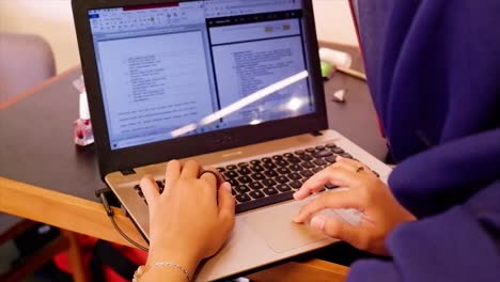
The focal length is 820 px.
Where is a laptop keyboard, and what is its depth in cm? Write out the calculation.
Location: (272, 175)
Endpoints: (146, 203), (352, 156)
Span in pixels = √((352 - 146)² + (203 - 156)²) = 211 px
True span ≈ 27.0 cm
Depth = focal length · true span / span in pixels = 820 · 27.0 / 211 = 104.9 cm
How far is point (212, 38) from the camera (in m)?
1.095
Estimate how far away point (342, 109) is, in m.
1.290
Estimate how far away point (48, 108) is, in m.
1.280
